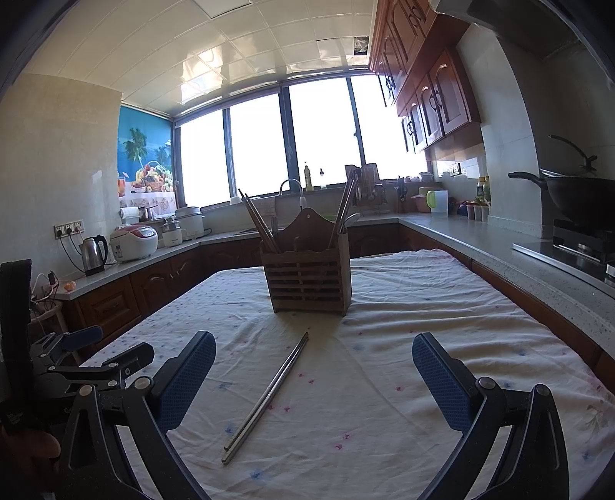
The range from the camera to the surface at (389,237) is 1.4m.
The z-distance from the camera to the surface at (449,188) is 1.6m.
Comparing the surface at (285,309) with the surface at (432,407), the nearer to the camera is the surface at (432,407).
Measured from the camera, the surface at (283,107) is 2.0m away.
Looking through the camera, the surface at (456,214) is about 1.3m away.
The 3D distance between the surface at (389,237) and the surface at (432,407) comes to 1.4m.
